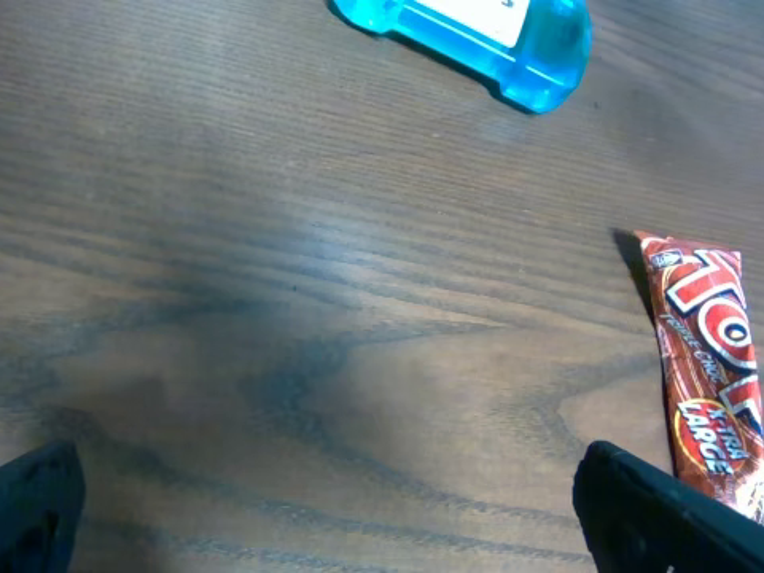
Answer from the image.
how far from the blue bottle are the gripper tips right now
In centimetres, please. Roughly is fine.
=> 24 cm
